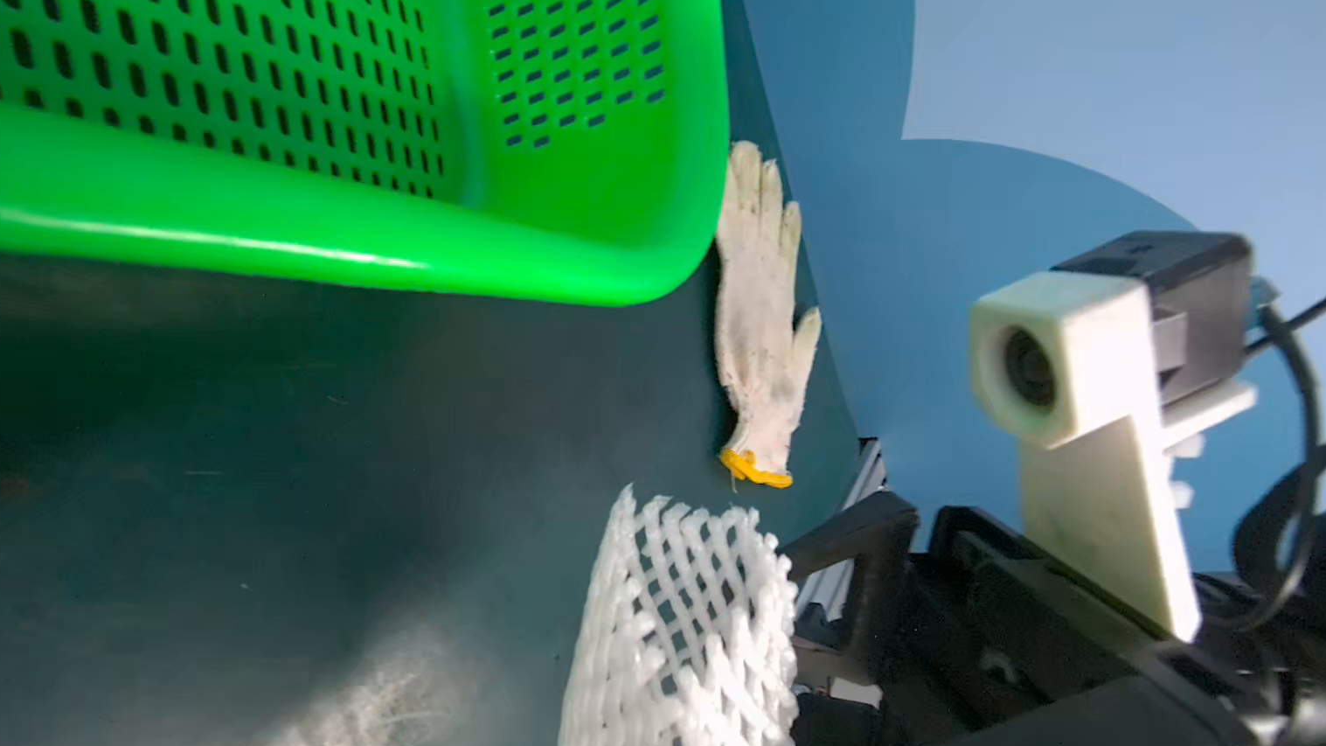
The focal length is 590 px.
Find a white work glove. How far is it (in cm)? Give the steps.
Position in the image: (767, 352)
Opposite edges: (765, 483), (770, 161)
Apparent size = √((770 − 765)² + (483 − 161)²) = 322 px
Physical size ≈ 21.0 cm
Depth = focal length × physical size / apparent size = 590 × 21.0 / 322 = 38.5 cm
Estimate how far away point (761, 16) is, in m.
0.438
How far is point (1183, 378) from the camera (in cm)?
12.4
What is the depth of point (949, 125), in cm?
42.9
